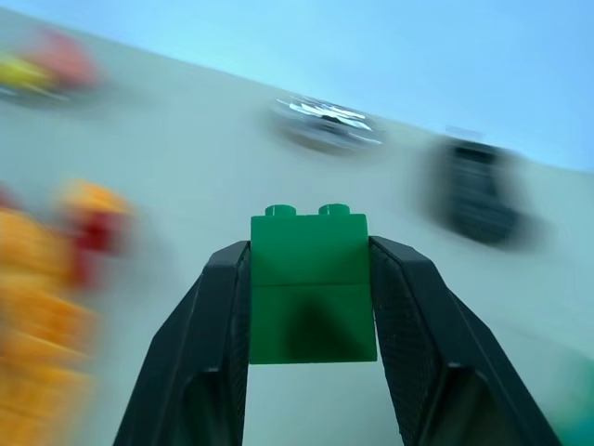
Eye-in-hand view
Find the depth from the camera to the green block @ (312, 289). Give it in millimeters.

The distance from the camera to the green block @ (312, 289) comes out to 95 millimetres.

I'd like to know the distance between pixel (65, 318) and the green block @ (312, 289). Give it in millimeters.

Pixel (65, 318) and the green block @ (312, 289) are 192 millimetres apart.

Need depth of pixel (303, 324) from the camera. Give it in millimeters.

Pixel (303, 324) lies at roughly 94 millimetres from the camera.

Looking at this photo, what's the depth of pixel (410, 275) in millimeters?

Seen from the camera, pixel (410, 275) lies at a depth of 71 millimetres.

